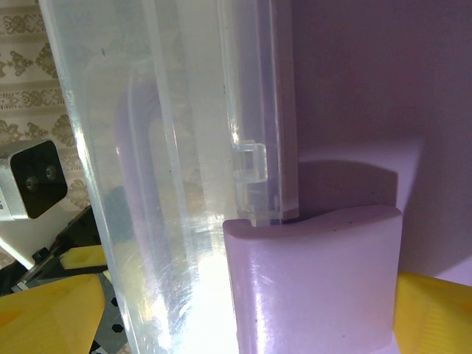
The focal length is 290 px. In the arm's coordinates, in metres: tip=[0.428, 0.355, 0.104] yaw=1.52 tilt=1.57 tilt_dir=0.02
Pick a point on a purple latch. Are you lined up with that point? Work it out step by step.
Purple latch: pixel (317, 280)
Where the gripper would land if lowered straight down: (272, 285)
Offset right in the picture ≈ -0.002 m
Offset up in the picture ≈ 0.000 m
Picture right, in the arm's axes = (cos(yaw), sin(yaw)) = (cos(1.52), sin(1.52)) = (0.051, 0.999)
Picture up, in the arm's axes = (-sin(yaw), cos(yaw)) = (-0.999, 0.051)
Move = offset right × picture right + offset up × picture up = -0.002 × (0.051, 0.999) + 0.000 × (-0.999, 0.051) = (0.000, -0.002) m
Target = tip + move = (0.428, 0.355) + (0.000, -0.002) = (0.428, 0.353) m
Length of the move = √(0.000² + (-0.002)²) = 0.002 m
Lined up (within 0.02 m)? 0.002 < 0.02, so yes
